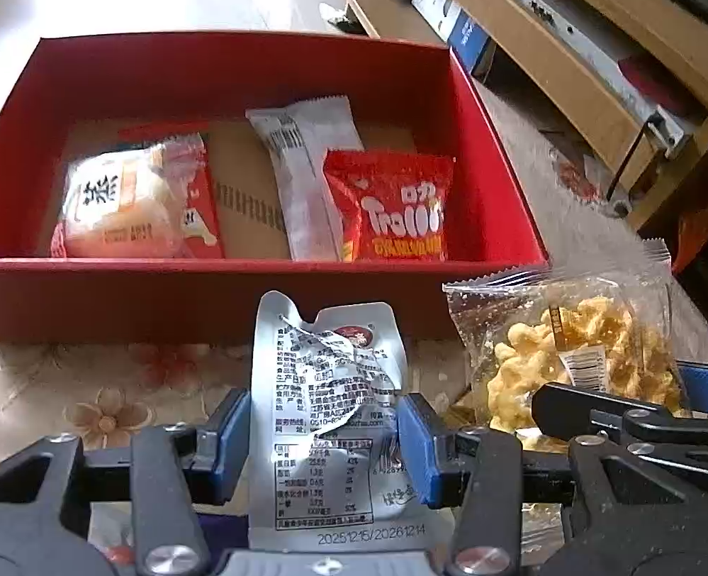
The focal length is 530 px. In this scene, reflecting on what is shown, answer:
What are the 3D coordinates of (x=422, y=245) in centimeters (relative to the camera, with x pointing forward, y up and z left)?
(28.7, 2.3, -3.7)

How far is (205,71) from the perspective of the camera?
31.0cm

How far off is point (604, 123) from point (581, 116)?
0.030 meters

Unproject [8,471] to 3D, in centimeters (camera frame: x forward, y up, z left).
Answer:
(7.3, -3.2, 6.0)

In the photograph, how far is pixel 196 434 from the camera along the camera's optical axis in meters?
0.109

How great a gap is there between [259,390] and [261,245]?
154 millimetres

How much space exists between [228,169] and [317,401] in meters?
0.210

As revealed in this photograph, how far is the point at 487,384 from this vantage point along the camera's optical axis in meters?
0.189

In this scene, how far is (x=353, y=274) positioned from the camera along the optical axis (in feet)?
0.704

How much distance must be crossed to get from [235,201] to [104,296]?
11.9cm

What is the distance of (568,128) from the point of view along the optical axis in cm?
70.4

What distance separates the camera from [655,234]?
48.6 cm

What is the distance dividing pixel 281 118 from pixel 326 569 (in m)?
0.294

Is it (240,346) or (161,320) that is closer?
(161,320)

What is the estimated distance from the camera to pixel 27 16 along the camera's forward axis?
2.759ft

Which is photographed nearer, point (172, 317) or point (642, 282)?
point (642, 282)

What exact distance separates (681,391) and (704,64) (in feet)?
1.160

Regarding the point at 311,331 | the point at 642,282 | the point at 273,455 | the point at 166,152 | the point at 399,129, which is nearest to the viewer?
the point at 273,455

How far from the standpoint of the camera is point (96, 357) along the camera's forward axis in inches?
9.33

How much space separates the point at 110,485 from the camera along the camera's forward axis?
0.290 feet

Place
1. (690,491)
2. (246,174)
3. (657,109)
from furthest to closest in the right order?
(657,109)
(246,174)
(690,491)

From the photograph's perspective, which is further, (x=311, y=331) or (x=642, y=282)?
(x=642, y=282)

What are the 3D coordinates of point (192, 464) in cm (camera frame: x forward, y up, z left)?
(10.1, -3.7, 3.3)
